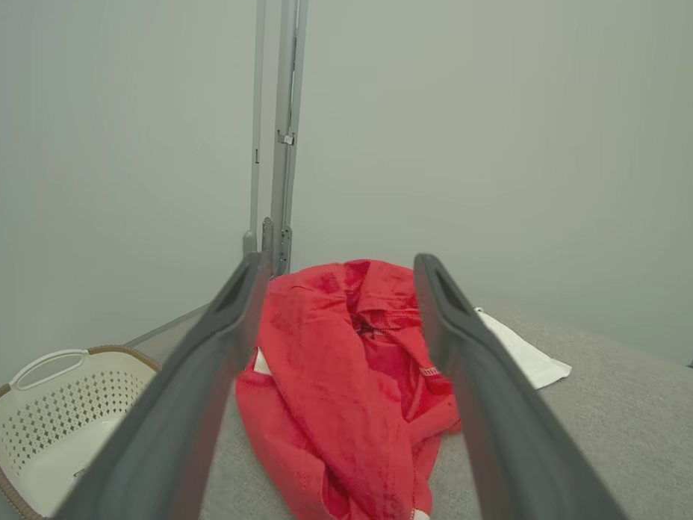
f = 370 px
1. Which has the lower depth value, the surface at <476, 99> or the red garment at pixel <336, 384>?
The red garment at pixel <336, 384>
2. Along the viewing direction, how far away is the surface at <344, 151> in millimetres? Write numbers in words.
Nine hundred five millimetres
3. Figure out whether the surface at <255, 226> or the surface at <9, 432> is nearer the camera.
The surface at <9, 432>
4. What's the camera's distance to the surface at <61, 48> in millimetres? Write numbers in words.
Four hundred fifty-five millimetres
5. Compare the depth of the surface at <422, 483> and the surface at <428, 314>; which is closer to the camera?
The surface at <428, 314>
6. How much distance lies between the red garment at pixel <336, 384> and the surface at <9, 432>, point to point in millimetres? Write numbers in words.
Five hundred ninety-one millimetres
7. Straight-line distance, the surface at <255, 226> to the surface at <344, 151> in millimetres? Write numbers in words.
Three hundred four millimetres
